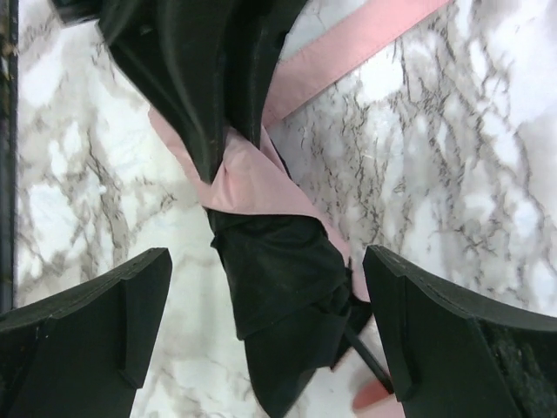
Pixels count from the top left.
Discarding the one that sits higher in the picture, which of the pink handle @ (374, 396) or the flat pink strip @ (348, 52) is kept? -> The pink handle.
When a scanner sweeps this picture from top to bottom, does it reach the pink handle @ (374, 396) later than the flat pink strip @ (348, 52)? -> Yes.
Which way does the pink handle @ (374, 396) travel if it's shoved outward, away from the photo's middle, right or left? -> Right.
